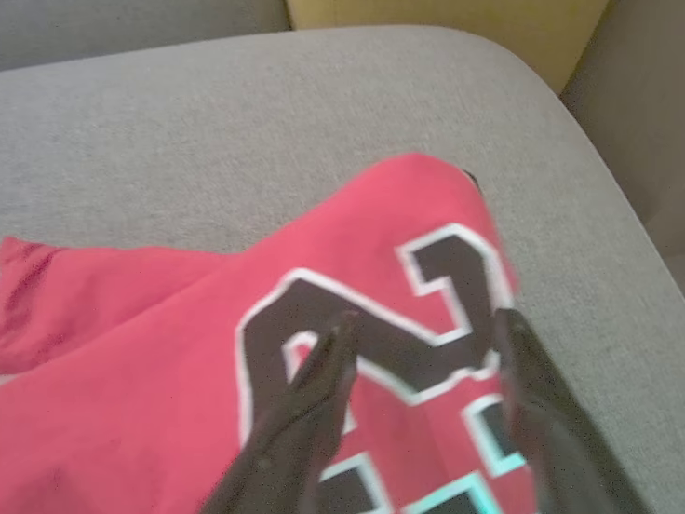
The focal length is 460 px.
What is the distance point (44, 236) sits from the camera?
21.8 cm

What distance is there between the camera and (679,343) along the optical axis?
188 millimetres

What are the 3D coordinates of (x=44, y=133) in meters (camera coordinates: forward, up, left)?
(0.256, 0.061, 0.147)

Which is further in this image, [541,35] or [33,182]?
[541,35]

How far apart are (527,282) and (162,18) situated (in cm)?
38.3

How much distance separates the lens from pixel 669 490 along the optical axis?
0.504 feet

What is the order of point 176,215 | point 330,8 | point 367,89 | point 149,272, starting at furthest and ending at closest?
1. point 330,8
2. point 367,89
3. point 176,215
4. point 149,272

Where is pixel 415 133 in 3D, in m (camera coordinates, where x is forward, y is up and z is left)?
(0.258, 0.069, -0.041)

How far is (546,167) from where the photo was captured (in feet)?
0.83

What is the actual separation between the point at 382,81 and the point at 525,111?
9.1 centimetres

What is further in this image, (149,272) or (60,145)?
(60,145)

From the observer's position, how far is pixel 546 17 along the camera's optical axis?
1.320 feet

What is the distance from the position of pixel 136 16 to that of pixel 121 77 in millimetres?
170

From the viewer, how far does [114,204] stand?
0.745 feet

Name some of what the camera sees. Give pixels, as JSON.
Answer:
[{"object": "garment", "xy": [131, 382]}]

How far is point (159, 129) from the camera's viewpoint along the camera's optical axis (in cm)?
25.7

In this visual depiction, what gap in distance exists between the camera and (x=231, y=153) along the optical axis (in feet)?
0.81

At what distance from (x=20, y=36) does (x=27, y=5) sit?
0.03m
